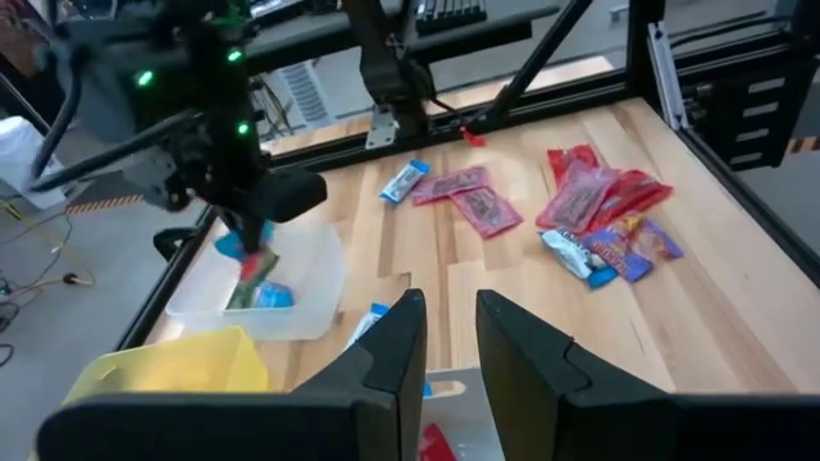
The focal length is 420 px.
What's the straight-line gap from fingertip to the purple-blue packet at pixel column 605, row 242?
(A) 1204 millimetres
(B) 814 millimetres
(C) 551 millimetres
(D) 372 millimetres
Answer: (D)
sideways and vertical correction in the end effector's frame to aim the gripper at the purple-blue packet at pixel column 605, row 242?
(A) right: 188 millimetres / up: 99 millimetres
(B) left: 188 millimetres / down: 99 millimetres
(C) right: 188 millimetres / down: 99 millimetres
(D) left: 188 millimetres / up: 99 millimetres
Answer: (C)
